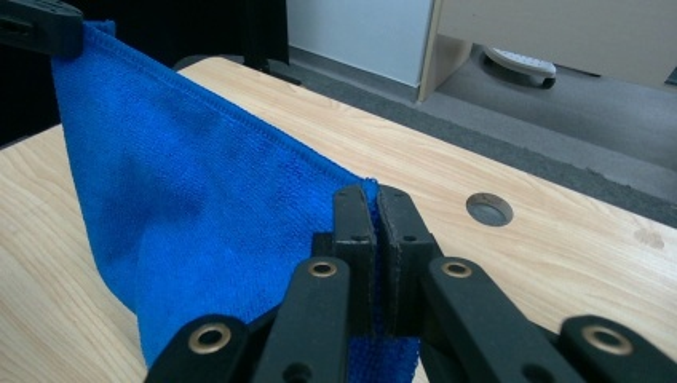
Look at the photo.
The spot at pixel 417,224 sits 83 millimetres from the camera.
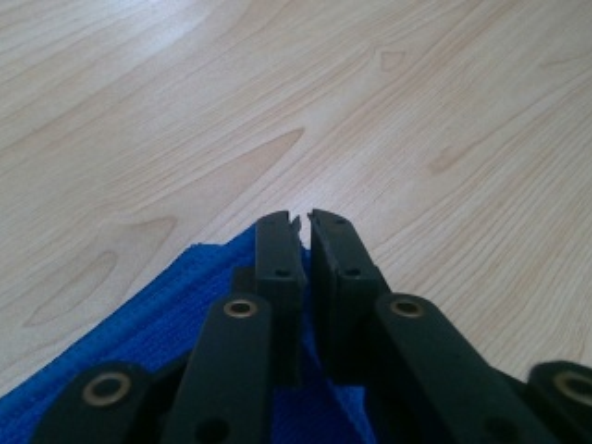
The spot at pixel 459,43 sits 238 millimetres from the camera.
